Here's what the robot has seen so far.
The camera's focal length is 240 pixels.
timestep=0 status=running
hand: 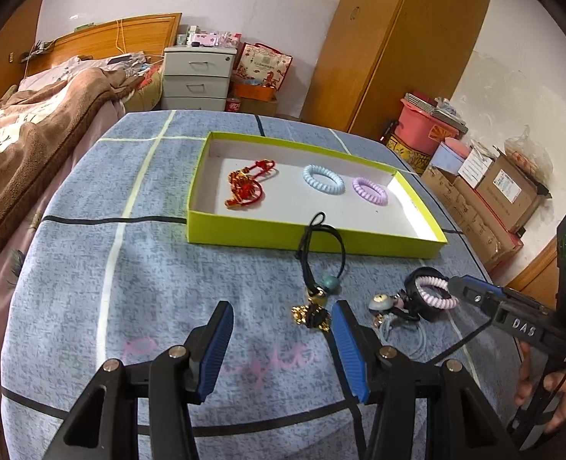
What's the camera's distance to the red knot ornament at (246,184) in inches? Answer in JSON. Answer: {"answer_in": 9.2}
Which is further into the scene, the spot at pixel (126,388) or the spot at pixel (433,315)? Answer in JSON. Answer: {"answer": "spot at pixel (433,315)"}
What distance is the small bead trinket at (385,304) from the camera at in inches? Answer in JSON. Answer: {"answer_in": 6.5}
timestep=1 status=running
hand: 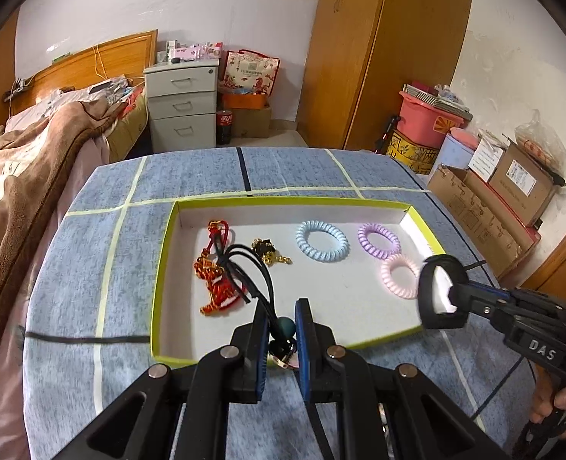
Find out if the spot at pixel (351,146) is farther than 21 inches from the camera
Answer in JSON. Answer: {"answer": true}
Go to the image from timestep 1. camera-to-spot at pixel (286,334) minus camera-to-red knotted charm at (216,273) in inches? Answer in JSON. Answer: {"answer_in": -3.2}
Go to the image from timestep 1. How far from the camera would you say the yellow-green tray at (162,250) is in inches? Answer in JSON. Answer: {"answer_in": 6.6}
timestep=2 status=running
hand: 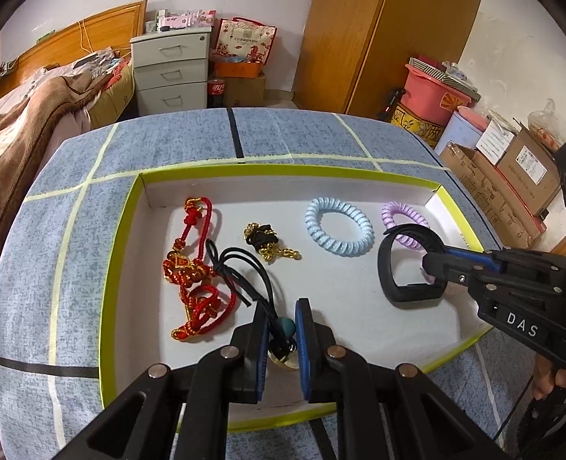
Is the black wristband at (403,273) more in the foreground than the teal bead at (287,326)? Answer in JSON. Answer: {"answer": false}
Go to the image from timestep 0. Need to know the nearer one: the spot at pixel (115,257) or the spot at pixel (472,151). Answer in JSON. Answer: {"answer": "spot at pixel (115,257)"}
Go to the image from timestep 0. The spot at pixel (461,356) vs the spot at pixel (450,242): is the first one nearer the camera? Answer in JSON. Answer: {"answer": true}
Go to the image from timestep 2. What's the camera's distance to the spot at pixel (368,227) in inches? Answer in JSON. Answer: {"answer_in": 6.9}
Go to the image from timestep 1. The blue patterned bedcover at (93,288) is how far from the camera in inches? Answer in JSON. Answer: {"answer_in": 6.3}
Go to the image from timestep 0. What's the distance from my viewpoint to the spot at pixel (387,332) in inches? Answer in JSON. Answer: {"answer_in": 6.3}
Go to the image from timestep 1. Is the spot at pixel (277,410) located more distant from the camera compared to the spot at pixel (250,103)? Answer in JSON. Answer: {"answer": false}
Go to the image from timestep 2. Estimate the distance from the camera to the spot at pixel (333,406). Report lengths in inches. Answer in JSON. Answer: {"answer_in": 3.1}
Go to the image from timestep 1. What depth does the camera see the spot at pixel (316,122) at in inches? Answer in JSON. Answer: {"answer_in": 52.8}
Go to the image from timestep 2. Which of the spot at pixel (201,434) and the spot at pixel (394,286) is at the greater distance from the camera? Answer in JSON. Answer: {"answer": "spot at pixel (394,286)"}
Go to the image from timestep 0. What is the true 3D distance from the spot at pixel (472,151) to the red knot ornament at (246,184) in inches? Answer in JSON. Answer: {"answer_in": 40.7}
